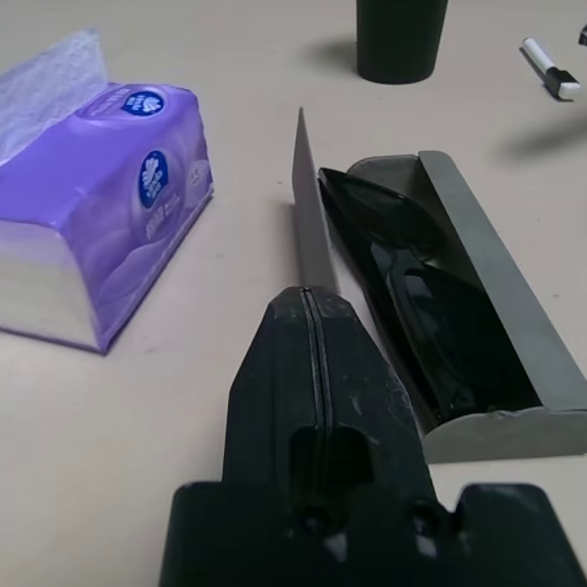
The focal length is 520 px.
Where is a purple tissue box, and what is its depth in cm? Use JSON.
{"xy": [50, 249], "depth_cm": 17.6}
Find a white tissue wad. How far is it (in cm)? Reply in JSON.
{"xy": [7, 112], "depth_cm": 20.7}
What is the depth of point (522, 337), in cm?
16.7
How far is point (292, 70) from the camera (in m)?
0.436
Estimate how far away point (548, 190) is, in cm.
27.4
